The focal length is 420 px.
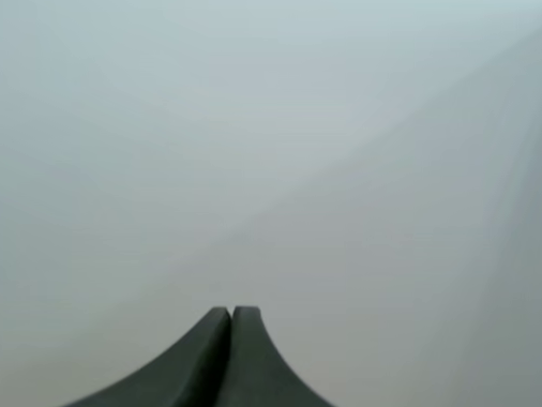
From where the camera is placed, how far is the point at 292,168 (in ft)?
1.612

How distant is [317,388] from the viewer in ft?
1.554

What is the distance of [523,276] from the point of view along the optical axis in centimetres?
50.1

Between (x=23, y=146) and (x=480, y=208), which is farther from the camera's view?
(x=480, y=208)

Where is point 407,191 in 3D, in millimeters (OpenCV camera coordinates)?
(165, -15, 499)

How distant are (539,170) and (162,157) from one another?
18.29 inches

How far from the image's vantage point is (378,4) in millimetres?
509

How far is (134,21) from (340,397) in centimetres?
49.8

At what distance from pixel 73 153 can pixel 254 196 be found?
211mm

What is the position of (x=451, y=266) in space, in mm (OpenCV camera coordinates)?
(219, 76, 496)

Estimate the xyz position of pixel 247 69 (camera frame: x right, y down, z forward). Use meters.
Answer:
(-0.027, -0.159, 0.494)

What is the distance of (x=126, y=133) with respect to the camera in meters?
0.479

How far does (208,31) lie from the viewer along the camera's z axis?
1.613 ft

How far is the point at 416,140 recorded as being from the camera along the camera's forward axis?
504 millimetres

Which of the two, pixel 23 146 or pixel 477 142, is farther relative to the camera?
pixel 477 142

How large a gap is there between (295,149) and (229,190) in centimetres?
9.1

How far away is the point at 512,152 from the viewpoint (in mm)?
512

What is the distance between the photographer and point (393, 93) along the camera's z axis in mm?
506

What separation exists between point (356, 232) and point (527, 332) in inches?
9.72

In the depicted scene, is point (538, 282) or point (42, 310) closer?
point (42, 310)

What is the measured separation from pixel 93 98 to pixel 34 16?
4.42 inches
